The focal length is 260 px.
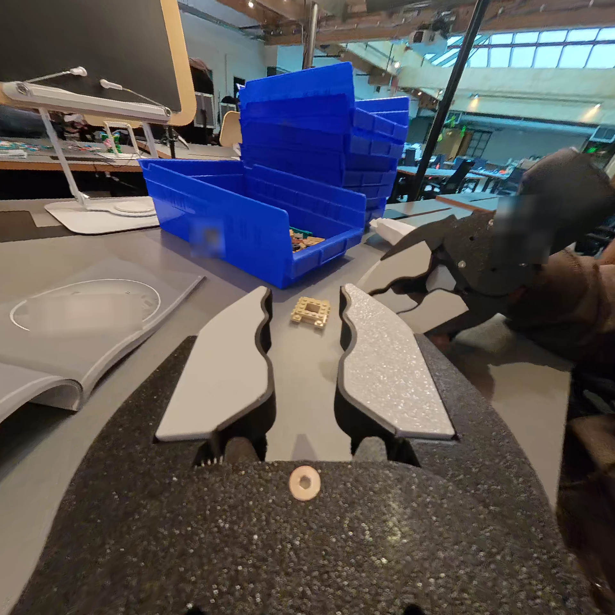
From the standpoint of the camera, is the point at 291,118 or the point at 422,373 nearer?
the point at 422,373

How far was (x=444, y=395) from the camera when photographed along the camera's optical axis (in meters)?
0.071

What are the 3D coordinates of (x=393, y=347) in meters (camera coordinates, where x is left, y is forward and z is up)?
(-0.029, 0.087, -0.013)

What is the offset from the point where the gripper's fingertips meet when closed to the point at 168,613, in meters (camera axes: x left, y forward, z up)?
(0.019, -0.108, -0.053)

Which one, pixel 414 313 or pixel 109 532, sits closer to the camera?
pixel 109 532

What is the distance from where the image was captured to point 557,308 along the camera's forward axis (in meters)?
0.267

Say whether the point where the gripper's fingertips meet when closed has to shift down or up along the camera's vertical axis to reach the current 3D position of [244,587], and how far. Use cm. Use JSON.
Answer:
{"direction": "down", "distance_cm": 5.1}

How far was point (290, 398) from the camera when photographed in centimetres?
20.5

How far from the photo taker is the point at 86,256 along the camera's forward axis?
0.329 meters

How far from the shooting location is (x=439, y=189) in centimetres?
406.2

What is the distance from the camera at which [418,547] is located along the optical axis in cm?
4.2

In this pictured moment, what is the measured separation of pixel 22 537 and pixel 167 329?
0.153 metres

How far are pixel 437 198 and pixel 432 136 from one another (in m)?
0.418

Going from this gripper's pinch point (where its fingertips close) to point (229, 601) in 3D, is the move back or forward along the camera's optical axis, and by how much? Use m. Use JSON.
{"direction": "back", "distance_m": 0.107}

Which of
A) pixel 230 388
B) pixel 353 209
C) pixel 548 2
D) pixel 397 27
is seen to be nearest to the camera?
pixel 230 388

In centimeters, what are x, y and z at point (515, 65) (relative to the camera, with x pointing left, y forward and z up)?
(-397.0, 493.1, 463.1)

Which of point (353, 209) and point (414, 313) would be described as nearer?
point (414, 313)

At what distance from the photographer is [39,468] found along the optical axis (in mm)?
143

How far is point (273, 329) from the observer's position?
0.271 meters

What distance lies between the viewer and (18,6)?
1.073 feet

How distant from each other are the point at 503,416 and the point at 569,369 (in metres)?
0.148

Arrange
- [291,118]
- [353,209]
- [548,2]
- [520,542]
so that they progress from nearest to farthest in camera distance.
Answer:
[520,542], [353,209], [291,118], [548,2]

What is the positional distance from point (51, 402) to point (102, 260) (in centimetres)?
21.4

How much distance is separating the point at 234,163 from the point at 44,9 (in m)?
0.288

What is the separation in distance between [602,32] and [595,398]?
7.576 meters

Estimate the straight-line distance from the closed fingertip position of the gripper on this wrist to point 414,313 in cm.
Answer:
11.8

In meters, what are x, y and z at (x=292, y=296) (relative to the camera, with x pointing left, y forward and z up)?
(0.019, 0.329, 0.015)
